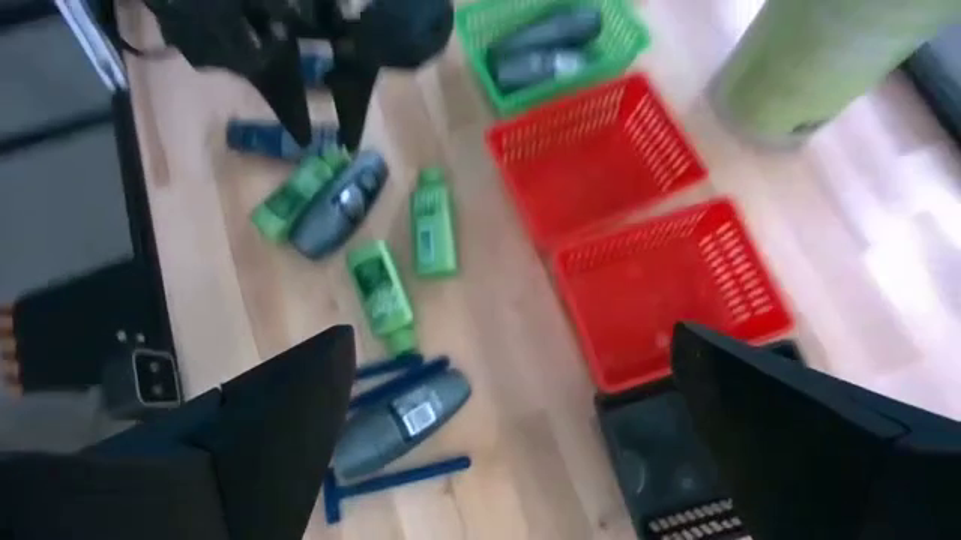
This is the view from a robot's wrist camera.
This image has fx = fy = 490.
The gripper tips — how far from the green basket located at (496, 24)?
Answer: Around 42.9 centimetres.
distance gripper fingertips→the red basket located at (595, 155)?
Answer: Around 38.0 centimetres.
